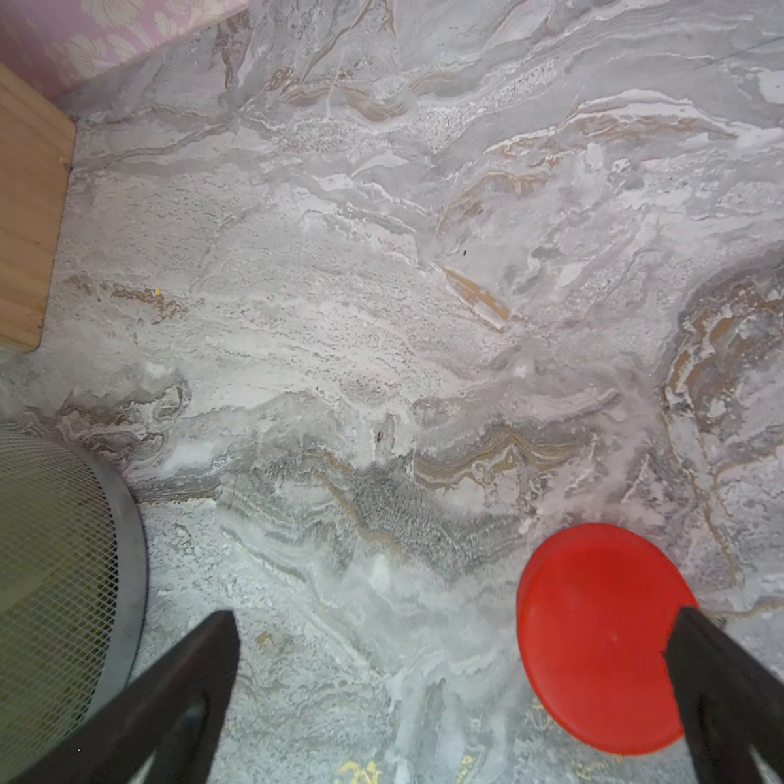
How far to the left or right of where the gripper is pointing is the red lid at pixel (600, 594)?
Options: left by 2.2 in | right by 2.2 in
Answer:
right by 2.2 in
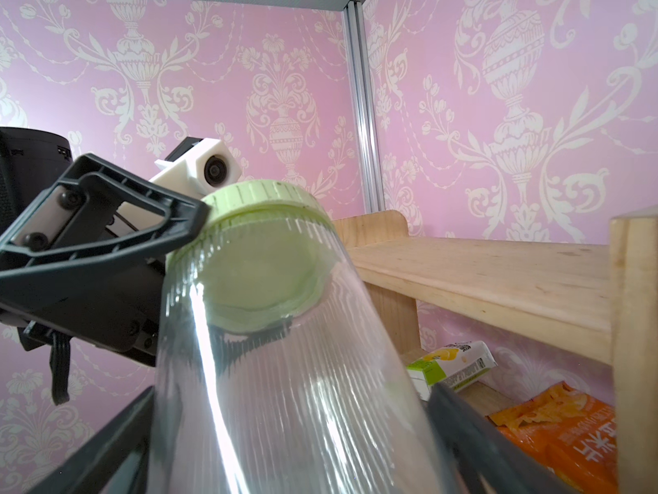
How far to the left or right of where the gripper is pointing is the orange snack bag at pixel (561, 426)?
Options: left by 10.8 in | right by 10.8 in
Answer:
right by 10.8 in
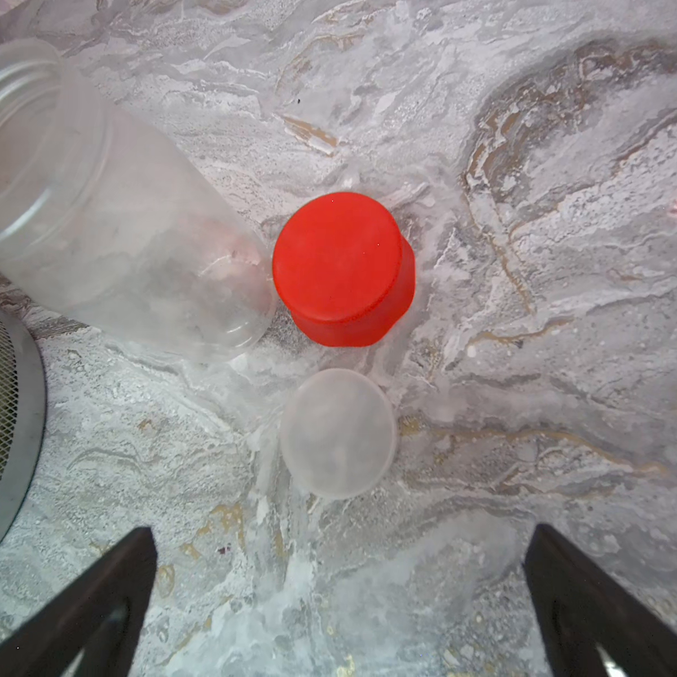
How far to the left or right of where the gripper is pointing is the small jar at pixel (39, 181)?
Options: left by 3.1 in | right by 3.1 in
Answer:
left by 3.1 in
